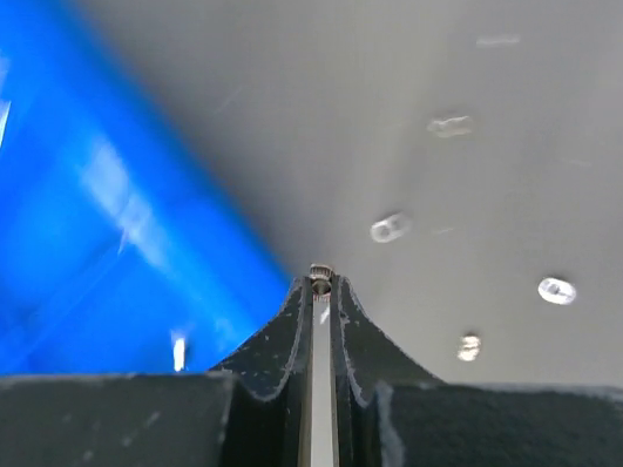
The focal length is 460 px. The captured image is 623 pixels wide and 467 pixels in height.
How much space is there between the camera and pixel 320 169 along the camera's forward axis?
0.269m

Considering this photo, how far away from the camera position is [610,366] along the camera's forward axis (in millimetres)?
258

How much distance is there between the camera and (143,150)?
0.882 ft

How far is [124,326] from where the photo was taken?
1.037 ft

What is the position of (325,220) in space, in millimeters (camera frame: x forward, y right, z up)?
(275, 9, 8)

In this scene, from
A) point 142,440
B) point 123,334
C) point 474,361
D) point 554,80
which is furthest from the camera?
point 123,334

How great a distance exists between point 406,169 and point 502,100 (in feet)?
0.206

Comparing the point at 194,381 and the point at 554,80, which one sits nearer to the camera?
the point at 194,381

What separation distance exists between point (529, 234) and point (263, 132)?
164mm

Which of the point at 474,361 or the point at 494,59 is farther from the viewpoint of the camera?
the point at 474,361

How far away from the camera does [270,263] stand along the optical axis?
11.31 inches

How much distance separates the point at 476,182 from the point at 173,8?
201mm

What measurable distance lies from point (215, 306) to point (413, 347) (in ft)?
0.402

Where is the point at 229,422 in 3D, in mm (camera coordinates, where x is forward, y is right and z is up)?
(32, -6, -13)

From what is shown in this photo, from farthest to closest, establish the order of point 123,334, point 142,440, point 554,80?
point 123,334, point 554,80, point 142,440

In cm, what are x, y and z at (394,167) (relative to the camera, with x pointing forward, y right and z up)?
(26.0, 4.8, 3.8)

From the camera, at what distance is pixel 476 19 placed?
0.233 m

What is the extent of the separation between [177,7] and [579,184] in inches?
9.73

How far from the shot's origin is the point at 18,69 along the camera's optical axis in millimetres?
288

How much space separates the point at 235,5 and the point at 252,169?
93 millimetres

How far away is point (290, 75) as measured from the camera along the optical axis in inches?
10.27

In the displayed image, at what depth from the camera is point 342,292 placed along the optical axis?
0.414 feet

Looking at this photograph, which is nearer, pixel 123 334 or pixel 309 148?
pixel 309 148
